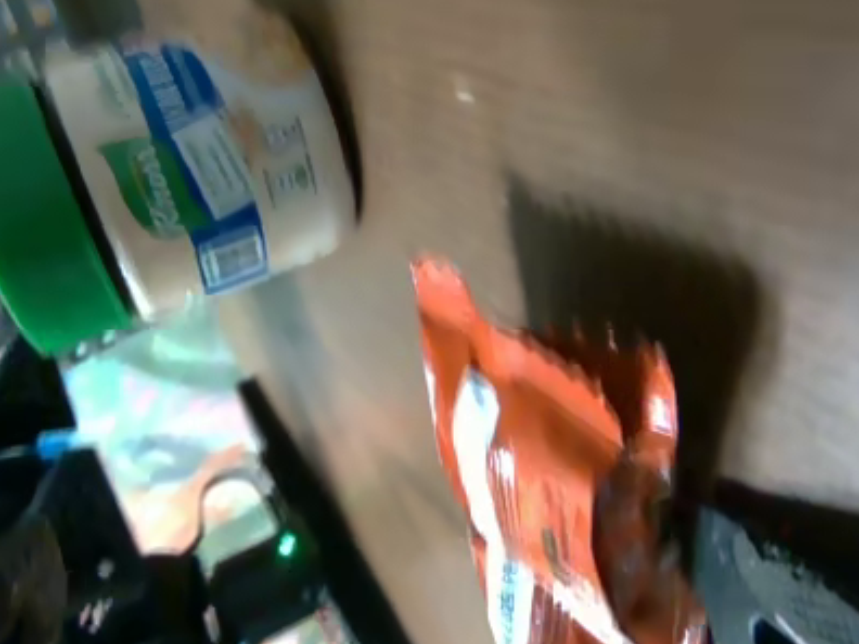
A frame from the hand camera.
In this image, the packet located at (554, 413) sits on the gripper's right.
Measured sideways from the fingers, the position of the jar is 2 in to the left.
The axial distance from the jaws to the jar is 3 in.
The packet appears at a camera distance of 3 in.
